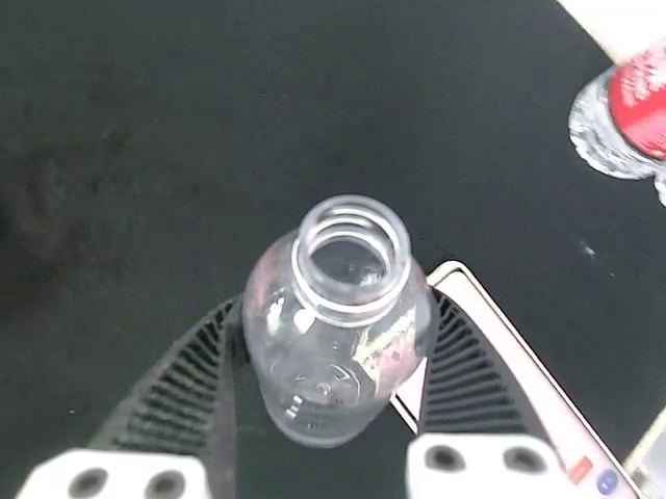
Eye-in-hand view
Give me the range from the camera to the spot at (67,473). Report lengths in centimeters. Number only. 7
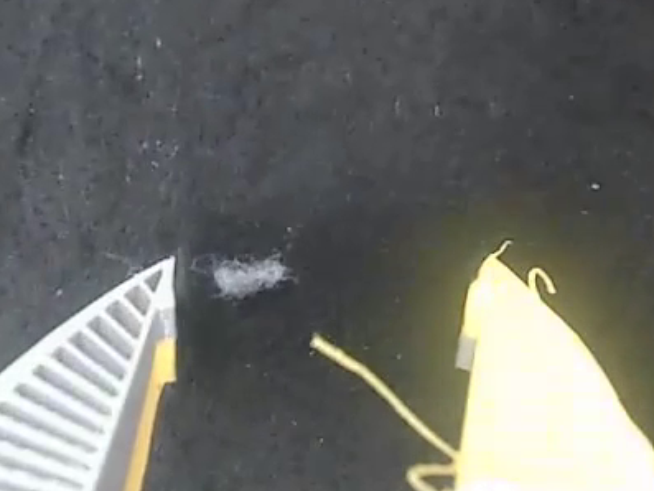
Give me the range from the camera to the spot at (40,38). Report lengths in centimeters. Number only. 12
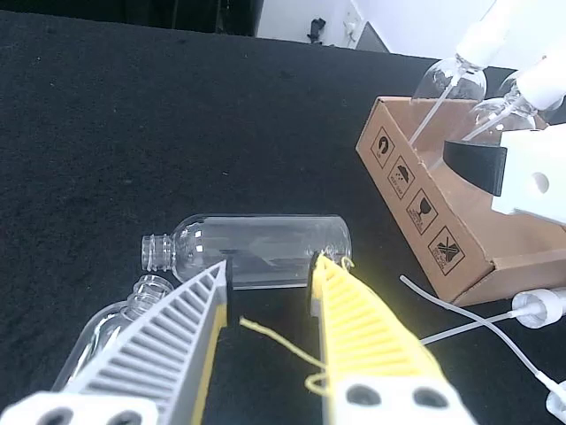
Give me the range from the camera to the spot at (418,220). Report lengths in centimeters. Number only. 29
